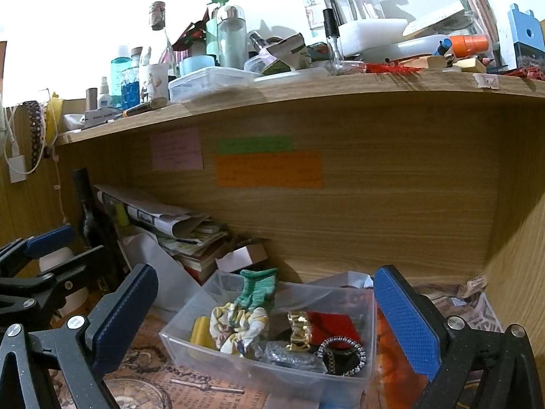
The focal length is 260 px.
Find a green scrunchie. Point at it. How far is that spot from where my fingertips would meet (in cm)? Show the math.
Where the fingertips would meet: pixel (268, 266), depth ≈ 12.9 cm
Green scrunchie: pixel (257, 289), depth ≈ 36.1 cm
Ahead = object depth - fingertip depth = 36.1 - 12.9 = 23.2 cm
Right of the fingertips ≈ -1.3 cm
Down from the fingertips ≈ 10.1 cm
Distance = sqrt(ahead^2 + right^2 + down^2) = sqrt(23.2^2 + (-1.3)^2 + 10.1^2) = 25.3 cm
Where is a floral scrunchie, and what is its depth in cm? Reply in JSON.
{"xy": [238, 323], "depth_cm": 30.2}
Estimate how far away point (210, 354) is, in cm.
25.0
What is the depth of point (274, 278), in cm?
36.8
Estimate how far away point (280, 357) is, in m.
0.24
